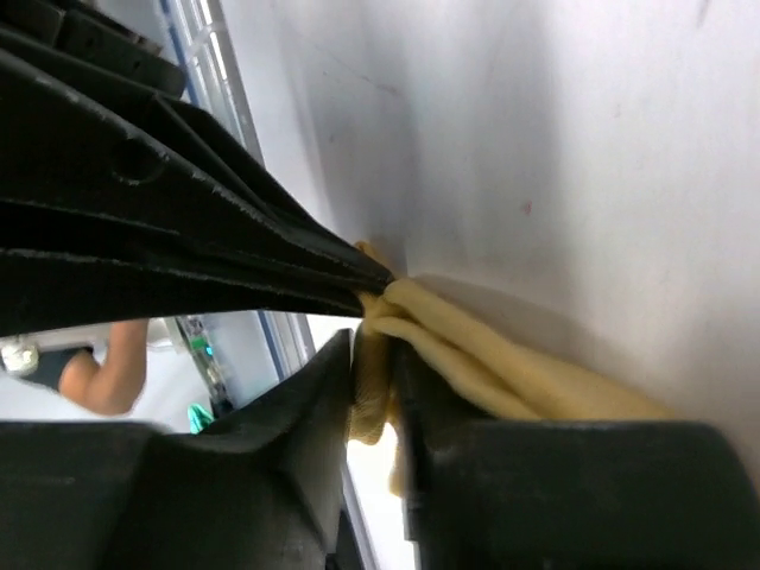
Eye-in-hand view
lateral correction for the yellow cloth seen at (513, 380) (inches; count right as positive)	1.3
